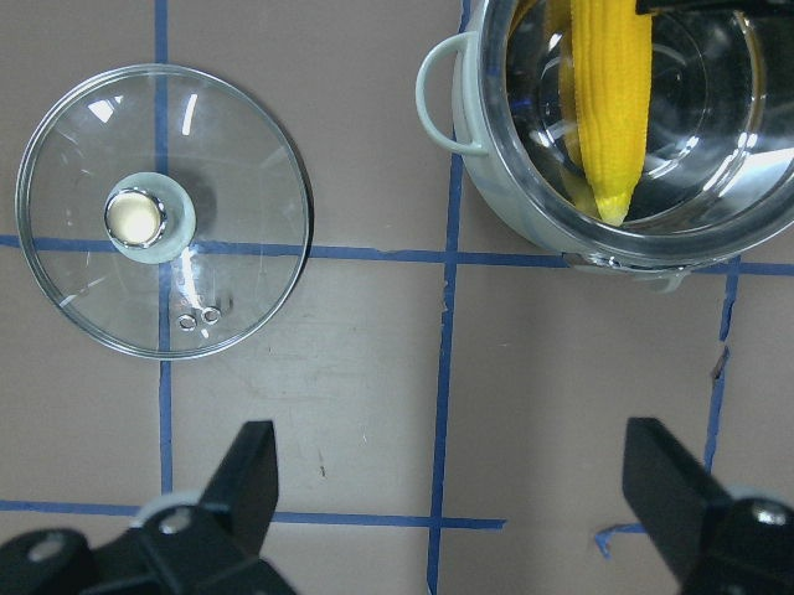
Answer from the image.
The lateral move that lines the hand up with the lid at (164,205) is 20cm left.
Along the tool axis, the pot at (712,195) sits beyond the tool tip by 27cm.
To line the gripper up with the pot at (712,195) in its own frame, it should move 20cm right and 6cm up.
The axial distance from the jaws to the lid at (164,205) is 28cm.
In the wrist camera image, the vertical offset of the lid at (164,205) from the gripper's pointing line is 5cm up.
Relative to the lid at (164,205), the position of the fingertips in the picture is lower.
